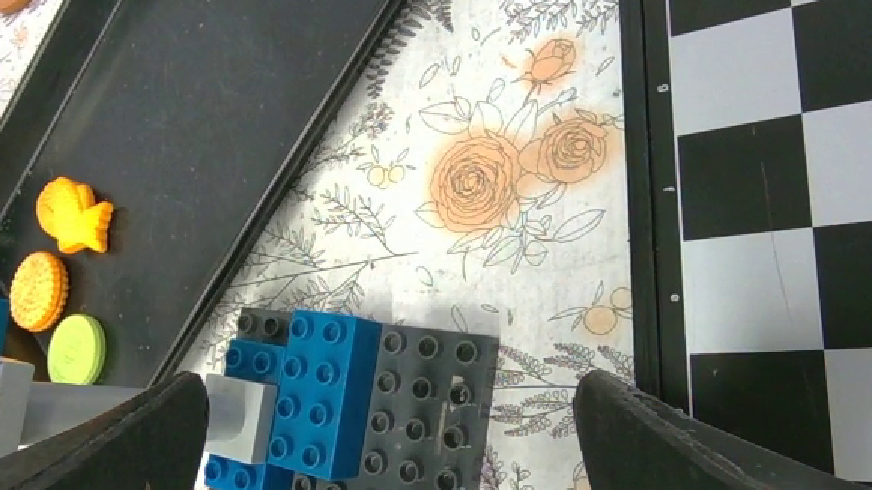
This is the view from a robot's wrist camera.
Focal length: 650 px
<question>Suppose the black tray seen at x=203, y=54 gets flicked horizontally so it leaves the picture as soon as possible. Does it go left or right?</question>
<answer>left</answer>
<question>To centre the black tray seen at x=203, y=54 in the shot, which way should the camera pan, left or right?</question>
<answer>left</answer>
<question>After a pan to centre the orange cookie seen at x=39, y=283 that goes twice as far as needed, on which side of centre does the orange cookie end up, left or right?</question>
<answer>right</answer>
